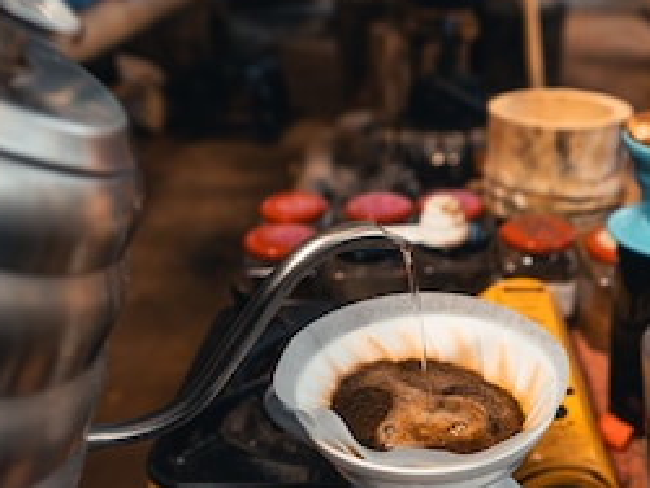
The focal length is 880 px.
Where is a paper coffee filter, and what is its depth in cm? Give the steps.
Position in the image: (404, 341)
Edge pixels: (274, 377), (568, 359)
Size in the image = √((568 − 274)² + (377 − 359)²) = 295 px
Actual size ≈ 12.0 cm
Distance from the camera = focal length × actual size ÷ size in the image = 880 × 12.0 ÷ 295 = 35.8 cm
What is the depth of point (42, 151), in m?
0.23
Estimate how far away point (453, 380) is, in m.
0.36
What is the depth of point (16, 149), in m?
0.22
